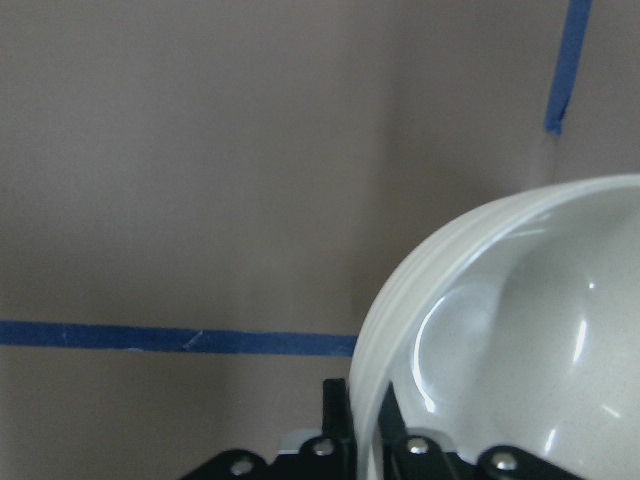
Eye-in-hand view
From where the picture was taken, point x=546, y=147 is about 19.4 centimetres away.
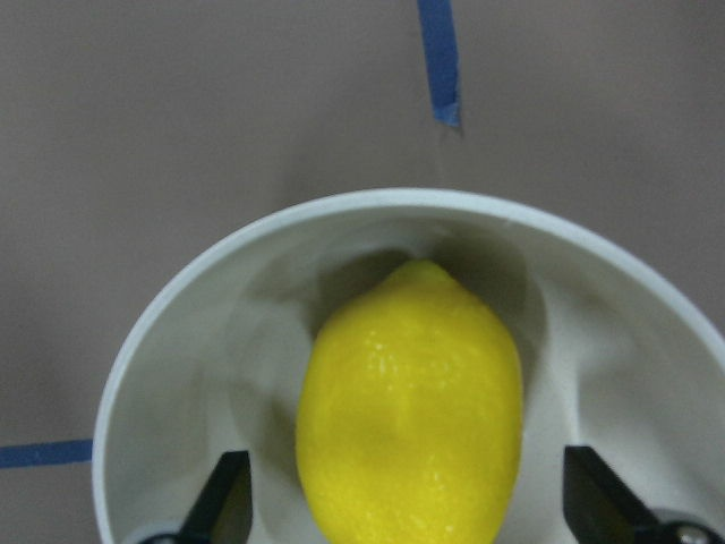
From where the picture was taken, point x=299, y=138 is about 17.2 centimetres away.
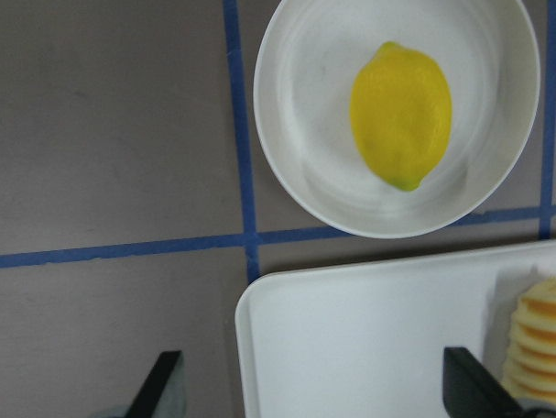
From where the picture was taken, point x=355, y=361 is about 35.3 centimetres away.
